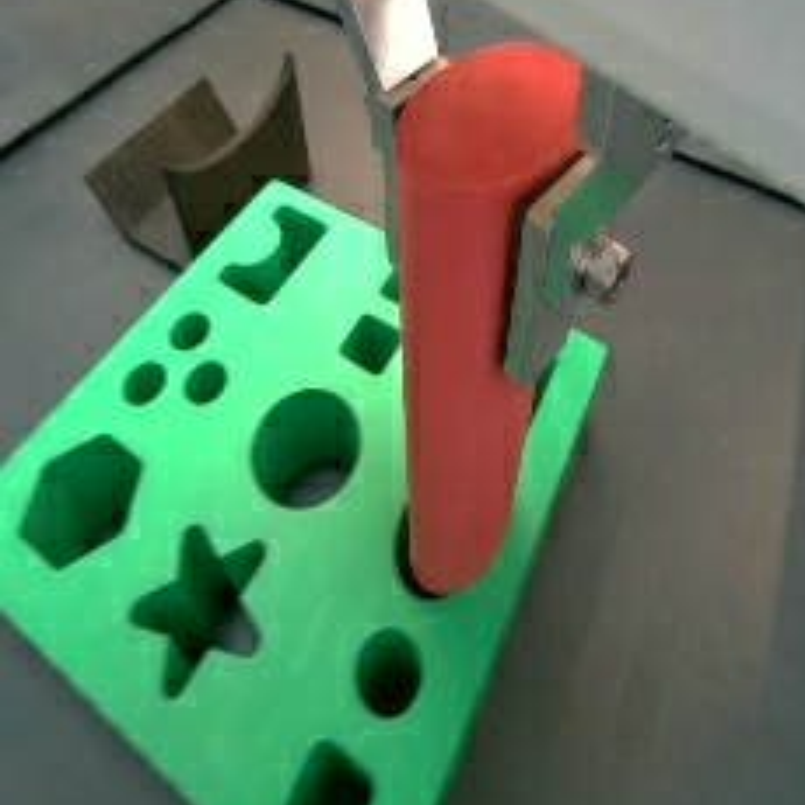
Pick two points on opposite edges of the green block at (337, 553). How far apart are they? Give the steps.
Physical size ≈ 23.6 cm
Edges: (53, 411), (507, 638)
Size in the image = √((507 - 53)² + (638 - 411)²) = 508 px
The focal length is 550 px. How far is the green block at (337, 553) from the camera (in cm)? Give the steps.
Distance = focal length · physical size / size in the image = 550 · 23.6 / 508 = 25.6 cm
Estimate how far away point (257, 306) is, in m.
0.31
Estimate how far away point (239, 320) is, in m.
0.30
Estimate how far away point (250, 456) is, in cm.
26.2
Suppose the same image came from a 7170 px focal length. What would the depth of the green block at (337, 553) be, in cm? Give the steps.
Distance = focal length · physical size / size in the image = 7170 · 23.6 / 508 = 333.1 cm
